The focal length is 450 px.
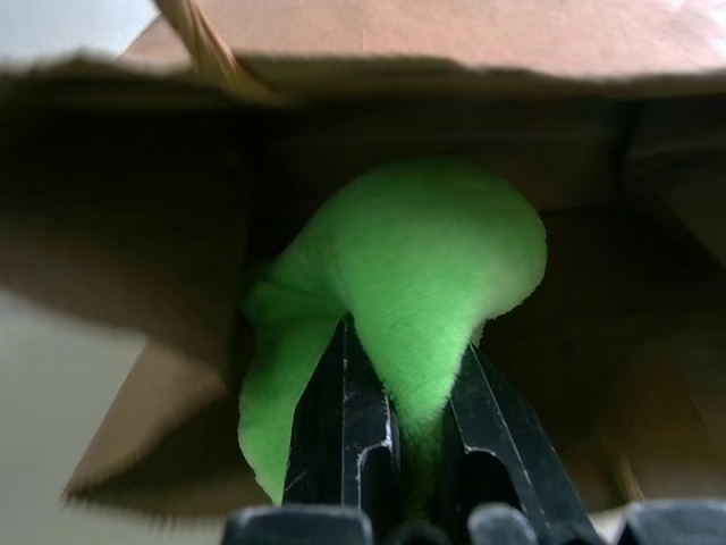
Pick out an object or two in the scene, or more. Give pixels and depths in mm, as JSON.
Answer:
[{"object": "green plush", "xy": [427, 273], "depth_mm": 72}]

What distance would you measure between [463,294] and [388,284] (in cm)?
1.2

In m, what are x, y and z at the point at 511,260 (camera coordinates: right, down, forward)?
(0.027, -0.002, 0.079)

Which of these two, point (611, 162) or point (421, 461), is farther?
point (611, 162)

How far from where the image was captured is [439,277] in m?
0.072

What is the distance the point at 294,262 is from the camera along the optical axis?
100 mm

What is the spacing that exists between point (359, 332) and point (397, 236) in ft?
0.057

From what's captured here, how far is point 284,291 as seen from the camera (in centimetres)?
10.2

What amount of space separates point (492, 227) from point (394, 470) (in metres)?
0.043

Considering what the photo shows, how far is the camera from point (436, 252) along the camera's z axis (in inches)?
2.89

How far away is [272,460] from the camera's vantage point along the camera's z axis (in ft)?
0.282

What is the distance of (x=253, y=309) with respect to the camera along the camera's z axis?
0.347 ft

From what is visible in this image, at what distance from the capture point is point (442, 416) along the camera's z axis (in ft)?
0.215

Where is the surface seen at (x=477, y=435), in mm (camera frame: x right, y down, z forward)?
(16, 22, 61)

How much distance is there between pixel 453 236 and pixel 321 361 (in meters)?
0.030

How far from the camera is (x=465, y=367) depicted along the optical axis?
2.76 inches

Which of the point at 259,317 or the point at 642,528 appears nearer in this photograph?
the point at 642,528

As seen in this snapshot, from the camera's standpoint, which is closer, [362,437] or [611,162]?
[362,437]
